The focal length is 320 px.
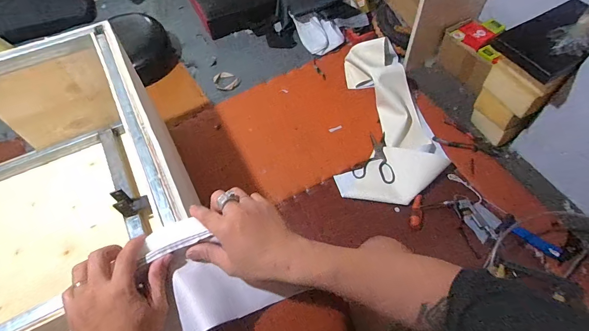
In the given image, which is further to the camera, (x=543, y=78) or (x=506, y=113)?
(x=506, y=113)

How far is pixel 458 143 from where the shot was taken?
100.3cm

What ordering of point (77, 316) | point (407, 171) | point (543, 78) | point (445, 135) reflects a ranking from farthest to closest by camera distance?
1. point (445, 135)
2. point (407, 171)
3. point (543, 78)
4. point (77, 316)

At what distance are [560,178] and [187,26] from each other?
1.503 metres

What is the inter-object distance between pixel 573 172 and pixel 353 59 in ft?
2.429

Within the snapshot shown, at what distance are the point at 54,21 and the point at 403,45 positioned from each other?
148.4cm

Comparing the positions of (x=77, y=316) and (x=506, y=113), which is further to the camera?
(x=506, y=113)

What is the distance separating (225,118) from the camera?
1119 millimetres

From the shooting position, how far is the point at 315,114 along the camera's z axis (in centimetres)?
115.9

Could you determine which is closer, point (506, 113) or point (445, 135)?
point (506, 113)

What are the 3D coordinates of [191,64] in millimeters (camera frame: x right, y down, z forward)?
(-421, -415, 1324)

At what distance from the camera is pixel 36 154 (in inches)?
36.86

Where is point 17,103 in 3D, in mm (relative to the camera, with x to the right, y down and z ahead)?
(-725, -163, 843)

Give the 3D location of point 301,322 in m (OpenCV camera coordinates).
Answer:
(0.010, 0.217, 0.445)

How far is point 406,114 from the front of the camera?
106.3 cm

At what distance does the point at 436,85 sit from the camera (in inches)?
47.67

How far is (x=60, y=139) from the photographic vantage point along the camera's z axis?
3.150 ft

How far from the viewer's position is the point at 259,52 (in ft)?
4.511

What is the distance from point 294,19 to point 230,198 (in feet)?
3.738

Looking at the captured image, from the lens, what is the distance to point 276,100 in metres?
1.186

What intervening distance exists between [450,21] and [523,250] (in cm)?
76.1

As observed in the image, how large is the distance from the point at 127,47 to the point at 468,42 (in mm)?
1344

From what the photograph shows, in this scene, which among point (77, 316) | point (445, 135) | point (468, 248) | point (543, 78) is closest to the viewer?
point (77, 316)
